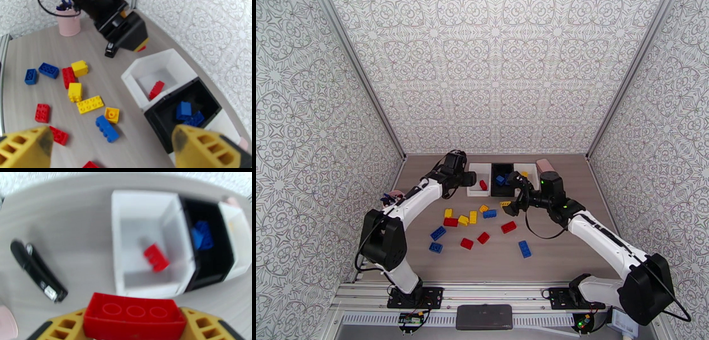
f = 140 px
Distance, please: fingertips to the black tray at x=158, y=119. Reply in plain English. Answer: That's about 23.8 centimetres.
